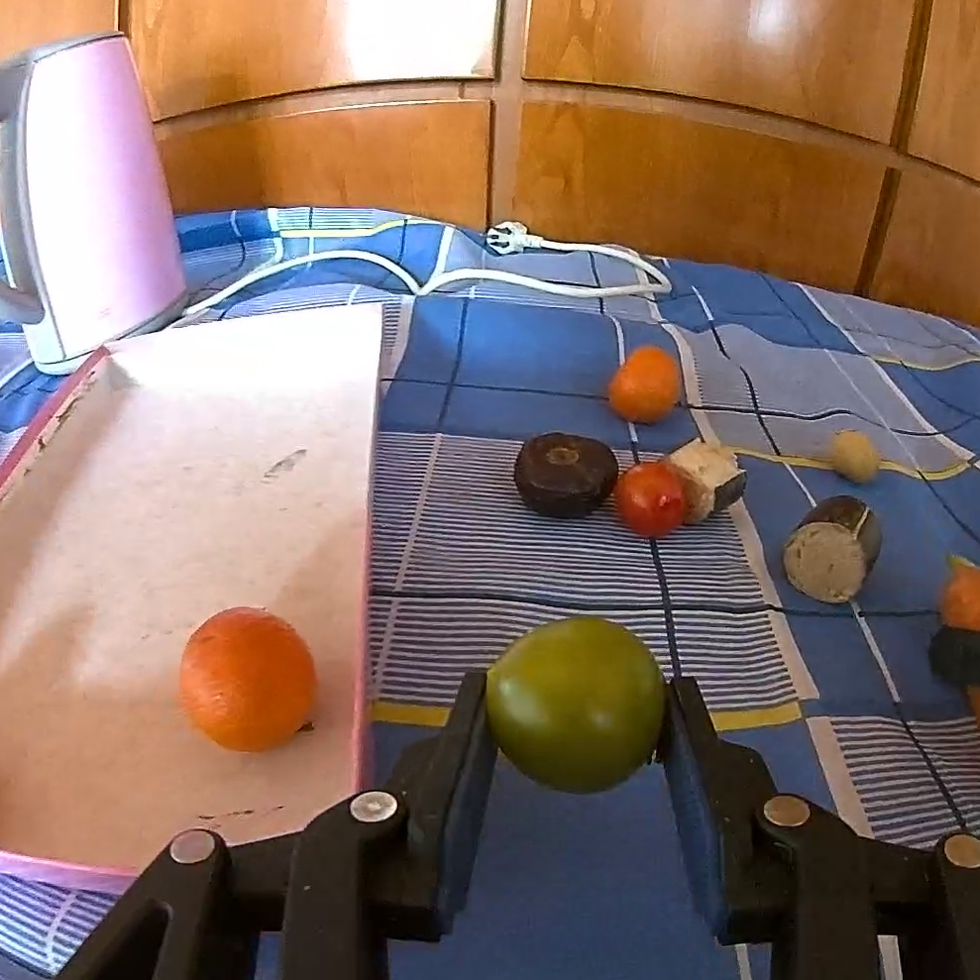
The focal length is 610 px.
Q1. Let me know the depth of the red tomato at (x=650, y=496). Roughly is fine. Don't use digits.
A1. nine inches

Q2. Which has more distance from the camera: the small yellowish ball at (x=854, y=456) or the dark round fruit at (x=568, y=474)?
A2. the small yellowish ball

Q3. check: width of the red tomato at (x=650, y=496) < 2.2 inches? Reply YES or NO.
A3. YES

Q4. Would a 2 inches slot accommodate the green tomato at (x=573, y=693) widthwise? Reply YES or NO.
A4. YES

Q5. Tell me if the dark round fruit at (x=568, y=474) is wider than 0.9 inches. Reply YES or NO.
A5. YES

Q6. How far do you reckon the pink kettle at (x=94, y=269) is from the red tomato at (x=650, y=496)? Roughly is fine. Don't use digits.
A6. fifteen inches

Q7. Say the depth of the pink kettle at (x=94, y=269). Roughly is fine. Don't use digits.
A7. eleven inches

